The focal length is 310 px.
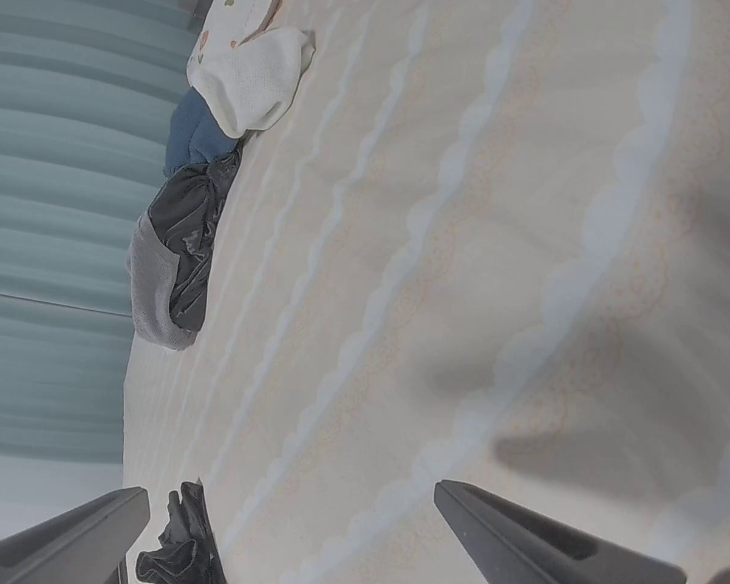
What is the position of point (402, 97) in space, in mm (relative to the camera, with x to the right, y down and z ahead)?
(28, -121, 188)

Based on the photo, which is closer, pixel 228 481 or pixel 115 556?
pixel 115 556

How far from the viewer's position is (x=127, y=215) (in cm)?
125.6

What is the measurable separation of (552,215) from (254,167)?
1.133ft

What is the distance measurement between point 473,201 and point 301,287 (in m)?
0.133

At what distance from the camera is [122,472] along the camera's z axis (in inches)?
73.39

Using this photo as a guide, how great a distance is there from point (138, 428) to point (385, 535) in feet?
3.191

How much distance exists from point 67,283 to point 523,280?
1928 millimetres

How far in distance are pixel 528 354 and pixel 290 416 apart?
15.7 cm

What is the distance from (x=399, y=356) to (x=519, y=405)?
0.198 feet

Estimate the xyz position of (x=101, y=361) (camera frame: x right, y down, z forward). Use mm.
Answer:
(-1629, 404, 1489)

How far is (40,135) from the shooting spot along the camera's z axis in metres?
0.848

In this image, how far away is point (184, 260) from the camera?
1.354 feet

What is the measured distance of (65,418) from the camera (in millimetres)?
1468

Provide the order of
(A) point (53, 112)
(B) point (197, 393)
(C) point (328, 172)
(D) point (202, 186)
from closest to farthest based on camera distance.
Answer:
(C) point (328, 172) → (B) point (197, 393) → (D) point (202, 186) → (A) point (53, 112)

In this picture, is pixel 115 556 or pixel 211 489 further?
pixel 211 489

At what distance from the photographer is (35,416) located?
4.282ft

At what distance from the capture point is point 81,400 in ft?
4.937

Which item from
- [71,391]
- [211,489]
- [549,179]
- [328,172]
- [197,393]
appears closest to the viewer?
[549,179]

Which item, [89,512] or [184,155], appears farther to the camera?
[184,155]

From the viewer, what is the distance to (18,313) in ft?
3.464

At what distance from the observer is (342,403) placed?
0.560 feet

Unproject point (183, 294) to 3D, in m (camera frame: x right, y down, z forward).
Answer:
(-0.250, -0.001, 0.391)
